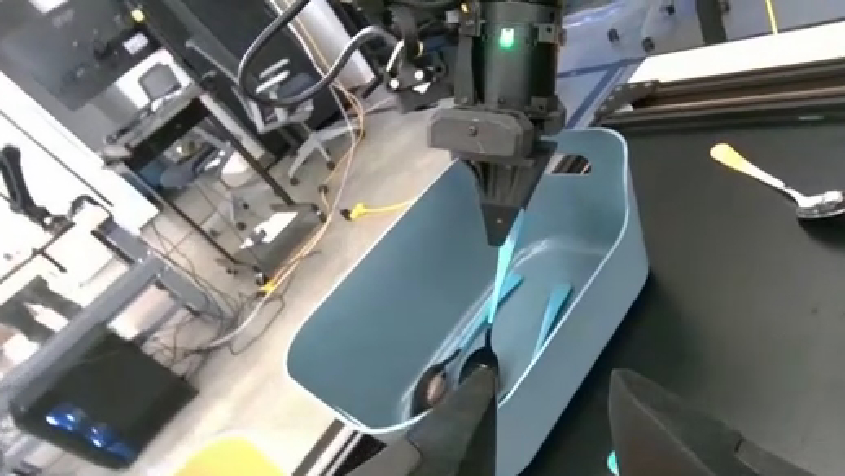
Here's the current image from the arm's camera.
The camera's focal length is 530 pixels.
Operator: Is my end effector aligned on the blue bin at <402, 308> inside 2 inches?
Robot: no
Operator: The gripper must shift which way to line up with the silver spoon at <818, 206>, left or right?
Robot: right
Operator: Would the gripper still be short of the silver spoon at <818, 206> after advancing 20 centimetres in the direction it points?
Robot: yes
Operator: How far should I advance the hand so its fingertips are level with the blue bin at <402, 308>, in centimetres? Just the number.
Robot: 33.7
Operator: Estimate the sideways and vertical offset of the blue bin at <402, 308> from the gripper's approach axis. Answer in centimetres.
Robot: 9.9 left, 11.2 down
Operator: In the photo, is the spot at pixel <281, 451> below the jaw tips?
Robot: yes
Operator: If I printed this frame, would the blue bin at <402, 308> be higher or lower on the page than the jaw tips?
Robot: higher
